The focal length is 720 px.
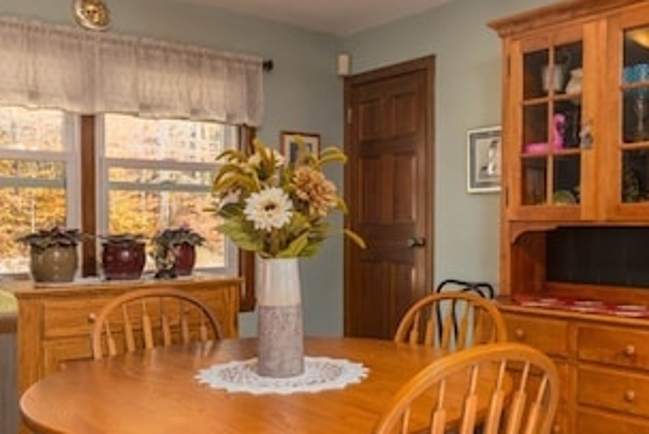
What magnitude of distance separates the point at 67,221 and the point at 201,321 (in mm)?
1009

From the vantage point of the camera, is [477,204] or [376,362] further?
[477,204]

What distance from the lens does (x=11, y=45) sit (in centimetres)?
357

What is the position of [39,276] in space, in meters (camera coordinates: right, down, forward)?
(-1.27, 0.27, 3.34)

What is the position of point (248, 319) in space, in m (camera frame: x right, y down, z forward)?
(-0.44, 0.61, 4.32)

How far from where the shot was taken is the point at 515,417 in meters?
1.40

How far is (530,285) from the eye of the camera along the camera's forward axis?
323cm

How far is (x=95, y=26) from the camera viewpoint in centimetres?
381

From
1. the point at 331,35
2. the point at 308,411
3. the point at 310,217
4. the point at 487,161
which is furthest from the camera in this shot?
the point at 331,35

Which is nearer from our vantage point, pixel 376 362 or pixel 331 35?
pixel 376 362

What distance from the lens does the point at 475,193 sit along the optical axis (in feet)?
12.5

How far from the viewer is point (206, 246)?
14.1ft

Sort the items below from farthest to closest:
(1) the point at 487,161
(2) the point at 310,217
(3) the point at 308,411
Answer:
1. (1) the point at 487,161
2. (2) the point at 310,217
3. (3) the point at 308,411

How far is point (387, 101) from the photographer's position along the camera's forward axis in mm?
4409

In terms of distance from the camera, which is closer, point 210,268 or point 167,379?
point 167,379

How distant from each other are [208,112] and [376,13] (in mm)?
1144

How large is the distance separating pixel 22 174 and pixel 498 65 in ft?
8.02

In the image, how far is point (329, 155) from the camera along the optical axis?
2037 mm

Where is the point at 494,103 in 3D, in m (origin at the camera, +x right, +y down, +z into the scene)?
(0.88, -0.58, 3.72)

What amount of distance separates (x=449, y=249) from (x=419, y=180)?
17.7 inches

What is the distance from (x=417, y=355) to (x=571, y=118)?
131cm

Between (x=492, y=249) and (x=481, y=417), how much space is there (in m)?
2.26

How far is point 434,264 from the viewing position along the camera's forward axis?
4.04 meters
